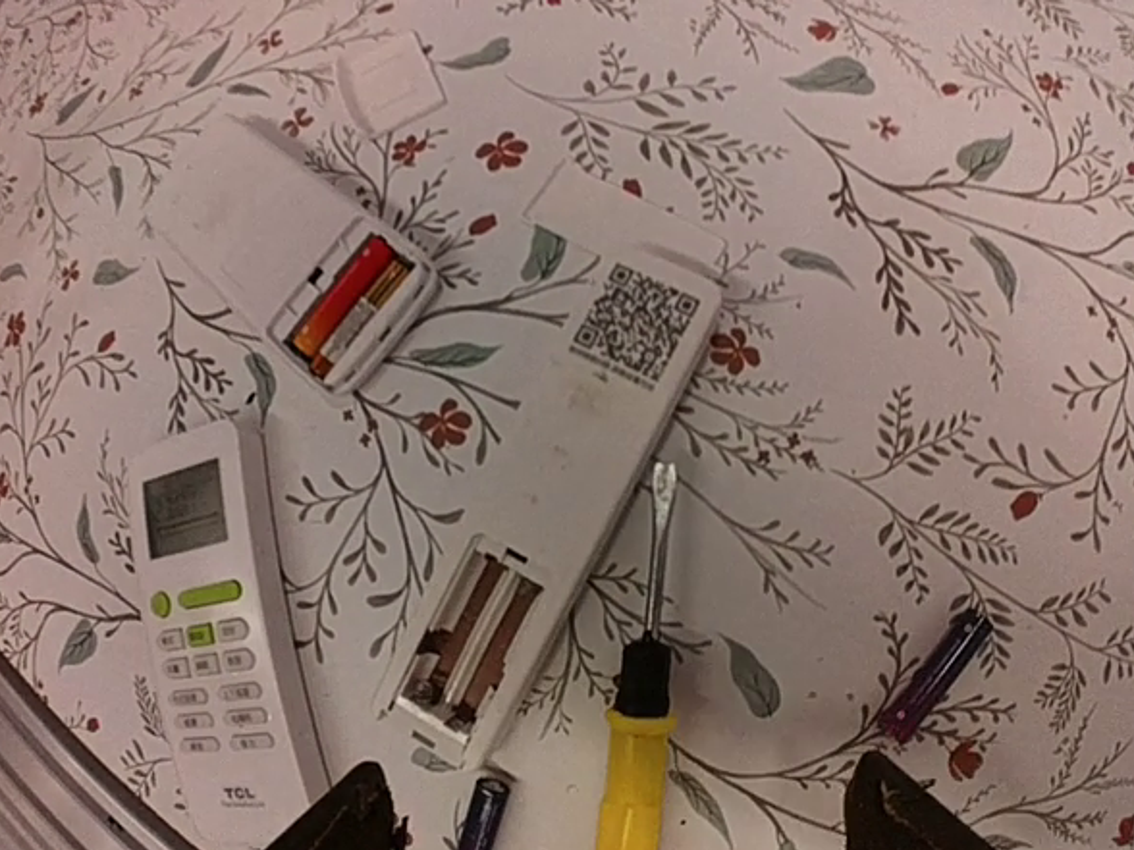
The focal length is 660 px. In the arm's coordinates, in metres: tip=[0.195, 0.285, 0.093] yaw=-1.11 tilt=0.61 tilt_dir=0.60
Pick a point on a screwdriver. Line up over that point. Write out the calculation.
Screwdriver: at (631, 814)
Spot straight below the gripper: (644, 704)
Offset right in the image ≈ -0.004 m
Offset up in the image ≈ -0.031 m
Image right, in the arm's axes = (cos(yaw), sin(yaw)) = (cos(-1.11), sin(-1.11)) = (0.445, -0.896)
Image up, in the arm's axes = (-sin(yaw), cos(yaw)) = (0.896, 0.445)
Move = offset right × image right + offset up × image up = -0.004 × (0.445, -0.896) + (-0.031) × (0.896, 0.445) = (-0.030, -0.010) m
New position = tip + move = (0.195, 0.285) + (-0.030, -0.010) = (0.165, 0.275) m
Distance to move = √((-0.030)² + (-0.010)²) = 0.032 m
Lined up to begin with (within 0.02 m)? 0.032 ≥ 0.02, so no
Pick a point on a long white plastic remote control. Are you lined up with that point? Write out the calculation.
Long white plastic remote control: at (236, 714)
Spot straight below the gripper: (644, 704)
Offset right in the image ≈ -0.125 m
Offset up in the image ≈ -0.011 m
Image right, in the arm's axes = (cos(yaw), sin(yaw)) = (cos(-1.11), sin(-1.11)) = (0.445, -0.896)
Image up, in the arm's axes = (-sin(yaw), cos(yaw)) = (0.896, 0.445)
Move = offset right × image right + offset up × image up = -0.125 × (0.445, -0.896) + (-0.011) × (0.896, 0.445) = (-0.065, 0.107) m
New position = tip + move = (0.195, 0.285) + (-0.065, 0.107) = (0.130, 0.392) m
Distance to move = √((-0.065)² + 0.107²) = 0.125 m
Lined up (within 0.02 m)? 0.125 ≥ 0.02, so no
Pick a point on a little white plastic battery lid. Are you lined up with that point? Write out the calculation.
Little white plastic battery lid: at (386, 85)
Spot straight below the gripper: (644, 704)
Offset right in the image ≈ -0.092 m
Offset up in the image ≈ 0.214 m
Image right, in the arm's axes = (cos(yaw), sin(yaw)) = (cos(-1.11), sin(-1.11)) = (0.445, -0.896)
Image up, in the arm's axes = (-sin(yaw), cos(yaw)) = (0.896, 0.445)
Move = offset right × image right + offset up × image up = -0.092 × (0.445, -0.896) + 0.214 × (0.896, 0.445) = (0.151, 0.178) m
New position = tip + move = (0.195, 0.285) + (0.151, 0.178) = (0.346, 0.463) m
Distance to move = √(0.151² + 0.178²) = 0.233 m
Lined up (within 0.02 m)? 0.233 ≥ 0.02, so no
